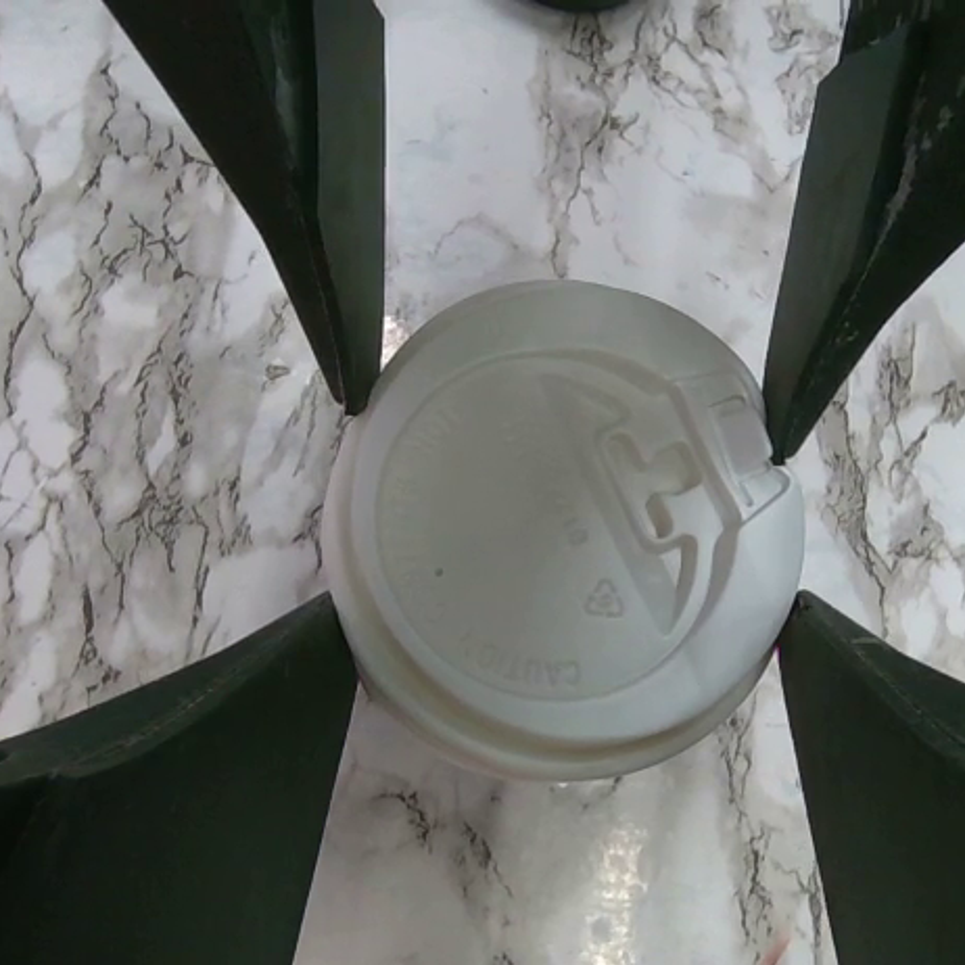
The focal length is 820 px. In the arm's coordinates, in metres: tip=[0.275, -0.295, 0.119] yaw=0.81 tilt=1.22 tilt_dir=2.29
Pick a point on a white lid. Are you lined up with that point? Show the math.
White lid: at (562, 521)
Going straight down, the gripper lands at: (567, 614)
Offset right in the picture: about -0.005 m
Offset up in the picture: about 0.011 m
Picture right, in the arm's axes = (cos(yaw), sin(yaw)) = (cos(0.81), sin(0.81)) = (0.689, 0.724)
Picture up, in the arm's axes = (-sin(yaw), cos(yaw)) = (-0.724, 0.689)
Move = offset right * picture right + offset up * picture up = -0.005 * (0.689, 0.724) + 0.011 * (-0.724, 0.689) = (-0.011, 0.004) m
Goal = tip + move = (0.275, -0.295) + (-0.011, 0.004) = (0.264, -0.291) m
Distance to move = sqrt((-0.011)^2 + 0.004^2) = 0.012 m
Lined up (within 0.02 m)? 0.012 < 0.02, so yes
